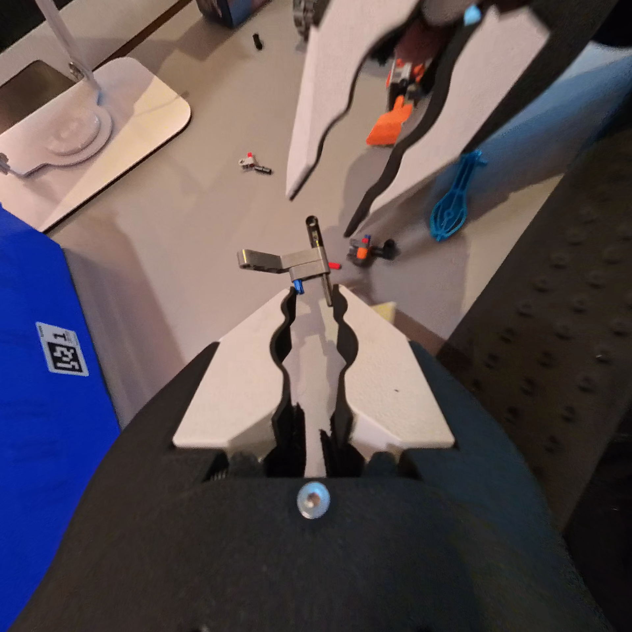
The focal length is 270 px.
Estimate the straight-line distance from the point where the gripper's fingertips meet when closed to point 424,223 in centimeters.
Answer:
13.1

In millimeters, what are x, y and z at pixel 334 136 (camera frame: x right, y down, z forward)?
(19, -176, 260)

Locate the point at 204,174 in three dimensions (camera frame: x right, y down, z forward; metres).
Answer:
(-0.111, -0.141, 0.264)

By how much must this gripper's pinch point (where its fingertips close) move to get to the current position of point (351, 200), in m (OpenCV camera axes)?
(0.031, -0.087, 0.085)

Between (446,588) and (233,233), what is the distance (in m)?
0.250

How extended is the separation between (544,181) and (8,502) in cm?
38.9

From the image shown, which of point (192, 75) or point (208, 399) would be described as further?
point (192, 75)

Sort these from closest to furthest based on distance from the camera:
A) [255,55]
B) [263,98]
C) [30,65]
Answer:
[263,98] → [255,55] → [30,65]

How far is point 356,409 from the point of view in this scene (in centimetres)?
7.0

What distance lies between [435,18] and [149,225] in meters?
0.255

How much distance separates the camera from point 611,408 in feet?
0.502

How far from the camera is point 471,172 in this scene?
0.216m

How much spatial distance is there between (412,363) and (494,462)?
0.032 metres

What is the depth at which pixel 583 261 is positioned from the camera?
0.180 metres

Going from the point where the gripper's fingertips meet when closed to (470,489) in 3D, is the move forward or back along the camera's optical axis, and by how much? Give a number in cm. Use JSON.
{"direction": "back", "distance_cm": 9.7}

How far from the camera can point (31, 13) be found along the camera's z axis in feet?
2.857

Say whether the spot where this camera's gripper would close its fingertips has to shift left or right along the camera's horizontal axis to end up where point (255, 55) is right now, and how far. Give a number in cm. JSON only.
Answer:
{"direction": "left", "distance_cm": 7.0}

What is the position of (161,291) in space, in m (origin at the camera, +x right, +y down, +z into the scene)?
(-0.134, -0.022, 0.231)

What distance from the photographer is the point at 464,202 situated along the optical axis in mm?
212

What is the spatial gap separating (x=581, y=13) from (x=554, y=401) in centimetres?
17.5

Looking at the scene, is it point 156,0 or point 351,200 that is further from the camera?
point 156,0

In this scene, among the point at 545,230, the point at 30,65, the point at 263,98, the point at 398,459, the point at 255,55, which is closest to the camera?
the point at 398,459

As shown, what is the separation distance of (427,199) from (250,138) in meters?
0.188

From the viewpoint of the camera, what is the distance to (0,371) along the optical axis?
138mm

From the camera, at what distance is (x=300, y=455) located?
0.181 meters

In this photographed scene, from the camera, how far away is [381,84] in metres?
0.273

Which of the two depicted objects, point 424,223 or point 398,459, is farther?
point 424,223
